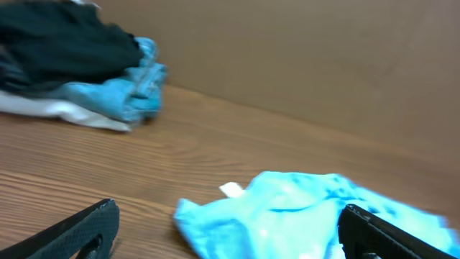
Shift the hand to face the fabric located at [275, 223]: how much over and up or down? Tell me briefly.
It needs 5.8 centimeters right and 16.6 centimeters down.
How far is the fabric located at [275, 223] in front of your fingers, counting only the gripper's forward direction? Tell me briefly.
Approximately 14.5 centimeters.
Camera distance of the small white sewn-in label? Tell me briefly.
Roughly 34.2 centimeters.
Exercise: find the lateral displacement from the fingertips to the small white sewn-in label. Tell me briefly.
Close to 0.3 centimeters right.
